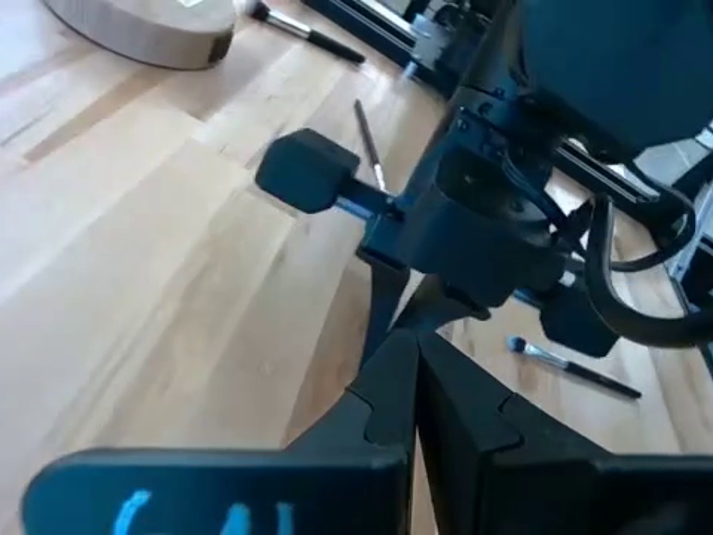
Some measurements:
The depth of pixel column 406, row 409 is 0.068 meters.
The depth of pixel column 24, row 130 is 0.272 meters.
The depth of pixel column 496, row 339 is 0.353 meters.
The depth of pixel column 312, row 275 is 0.307 meters.
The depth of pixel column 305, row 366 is 0.261 meters.
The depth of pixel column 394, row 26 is 0.649 meters.
